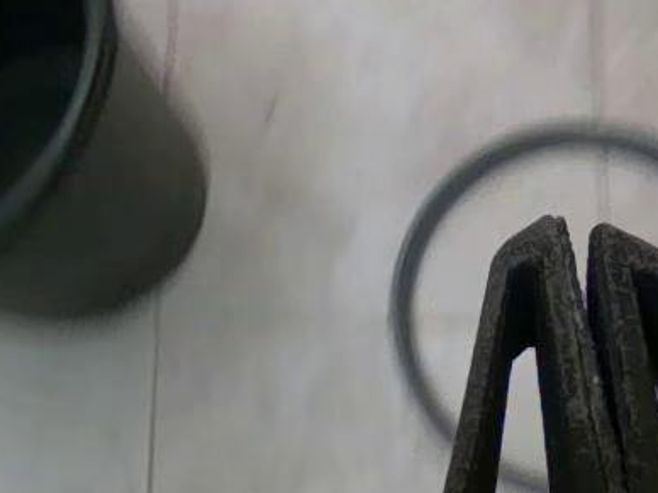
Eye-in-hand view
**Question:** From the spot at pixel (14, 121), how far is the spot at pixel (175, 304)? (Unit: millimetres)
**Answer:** 170 millimetres

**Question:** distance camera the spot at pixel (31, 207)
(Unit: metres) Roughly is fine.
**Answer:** 0.51 metres

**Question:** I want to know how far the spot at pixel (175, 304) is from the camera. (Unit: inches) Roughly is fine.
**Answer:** 30 inches

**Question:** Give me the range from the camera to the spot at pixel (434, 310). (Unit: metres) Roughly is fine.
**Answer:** 0.74 metres

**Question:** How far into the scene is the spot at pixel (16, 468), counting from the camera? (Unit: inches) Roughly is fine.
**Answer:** 30 inches

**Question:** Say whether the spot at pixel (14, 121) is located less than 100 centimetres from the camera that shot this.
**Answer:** yes

